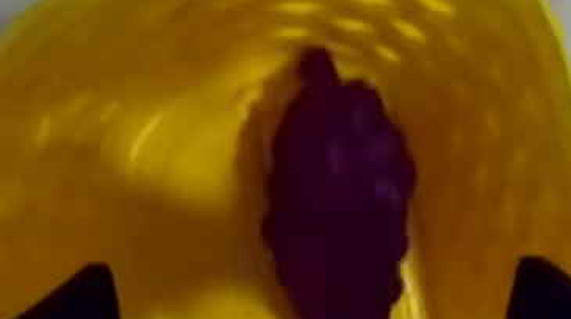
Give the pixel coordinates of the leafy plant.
I can't see the leafy plant here.
Give an estimate of the distance between the yellow basket seen at (136, 143) and pixel (369, 316).
They're about 5.1 inches apart.
